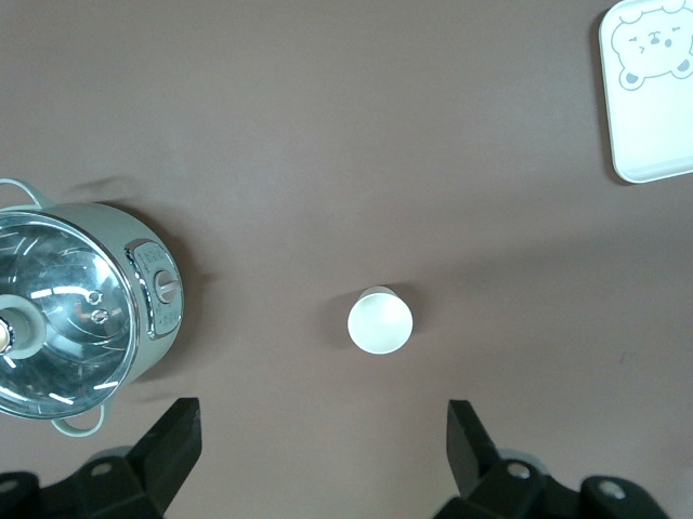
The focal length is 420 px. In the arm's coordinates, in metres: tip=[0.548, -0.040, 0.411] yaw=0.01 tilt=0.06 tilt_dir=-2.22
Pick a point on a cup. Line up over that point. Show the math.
Cup: pixel (381, 321)
Where the gripper would land: (353, 268)
Error right in the picture ~ 0.035 m
Error up in the picture ~ -0.053 m
Picture right, in the arm's axes = (cos(yaw), sin(yaw)) = (cos(0.01), sin(0.01)) = (1.000, 0.010)
Picture up, in the arm's axes = (-sin(yaw), cos(yaw)) = (-0.010, 1.000)
Move = error right * picture right + error up * picture up = 0.035 * (1.000, 0.010) + (-0.053) * (-0.010, 1.000) = (0.036, -0.053) m
Target = tip + move = (0.548, -0.040) + (0.036, -0.053) = (0.584, -0.093) m
Distance to move = sqrt(0.036**2 + (-0.053)**2) = 0.064 m
Lined up to begin with (within 0.02 m)? 0.064 >= 0.02, so no
